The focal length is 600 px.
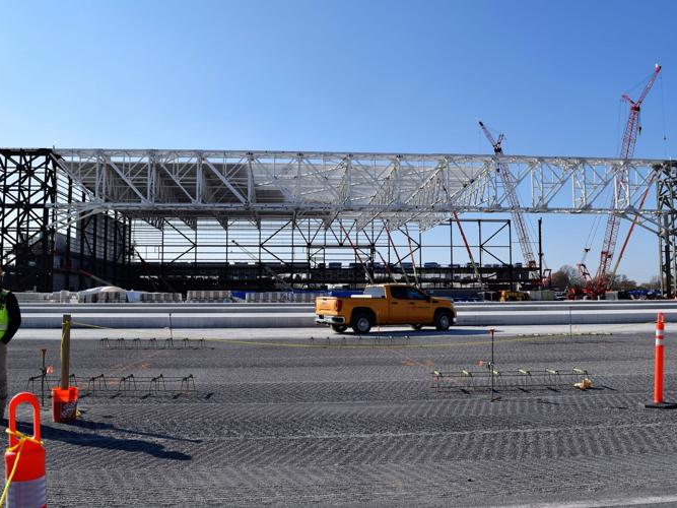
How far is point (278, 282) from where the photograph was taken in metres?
65.8

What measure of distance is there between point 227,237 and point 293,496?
63899 millimetres

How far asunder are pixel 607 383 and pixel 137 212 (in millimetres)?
55056

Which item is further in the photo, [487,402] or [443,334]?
[443,334]

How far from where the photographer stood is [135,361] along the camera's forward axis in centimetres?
1387

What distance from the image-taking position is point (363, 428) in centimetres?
728

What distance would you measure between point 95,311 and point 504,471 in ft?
98.1

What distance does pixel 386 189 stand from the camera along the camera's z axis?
50682 millimetres

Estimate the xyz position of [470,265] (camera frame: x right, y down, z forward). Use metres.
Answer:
(15.61, 1.38, 70.23)

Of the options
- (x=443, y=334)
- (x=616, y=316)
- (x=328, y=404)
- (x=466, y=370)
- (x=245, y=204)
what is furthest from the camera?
(x=245, y=204)

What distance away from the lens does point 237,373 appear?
1194 cm

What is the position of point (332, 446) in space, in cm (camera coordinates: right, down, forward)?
(-7, 210, 649)

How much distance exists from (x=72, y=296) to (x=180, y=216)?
19.2 meters

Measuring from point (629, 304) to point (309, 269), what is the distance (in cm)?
3424

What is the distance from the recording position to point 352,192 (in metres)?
56.1

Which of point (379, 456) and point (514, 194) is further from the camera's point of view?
point (514, 194)

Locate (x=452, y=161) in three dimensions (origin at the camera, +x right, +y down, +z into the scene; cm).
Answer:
(880, -719, 4598)

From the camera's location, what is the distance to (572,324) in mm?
27321

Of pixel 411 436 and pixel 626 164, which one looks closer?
pixel 411 436

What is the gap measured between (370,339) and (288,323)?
6700mm

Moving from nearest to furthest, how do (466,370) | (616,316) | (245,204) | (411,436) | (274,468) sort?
(274,468) < (411,436) < (466,370) < (616,316) < (245,204)

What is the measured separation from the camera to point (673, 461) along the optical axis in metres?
5.92

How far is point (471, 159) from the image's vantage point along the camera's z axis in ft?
150
